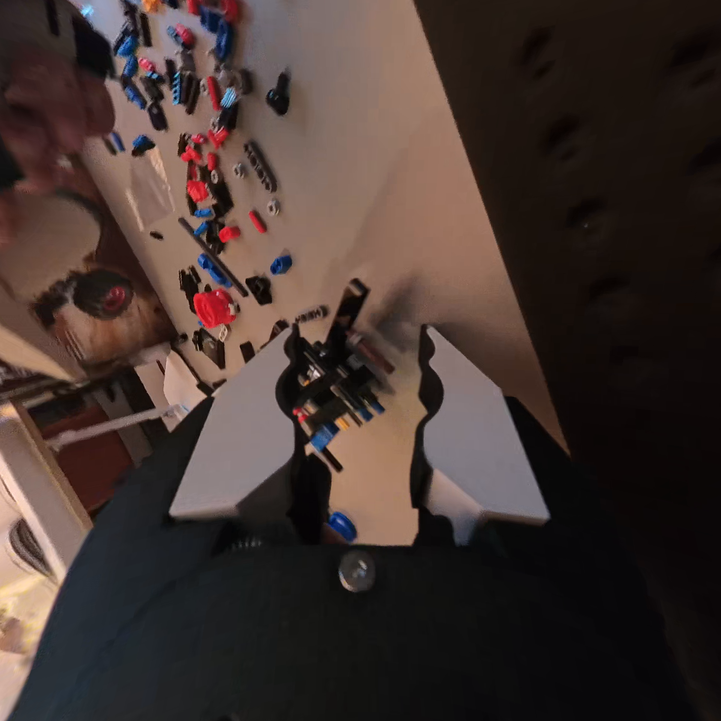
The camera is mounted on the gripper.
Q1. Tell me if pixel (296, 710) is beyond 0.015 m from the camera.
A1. yes

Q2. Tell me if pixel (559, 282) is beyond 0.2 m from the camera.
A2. no

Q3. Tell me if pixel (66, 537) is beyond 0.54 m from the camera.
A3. no

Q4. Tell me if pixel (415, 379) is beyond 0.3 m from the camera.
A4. no

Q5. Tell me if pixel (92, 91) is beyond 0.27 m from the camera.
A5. no

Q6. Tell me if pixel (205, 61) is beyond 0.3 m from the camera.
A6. no

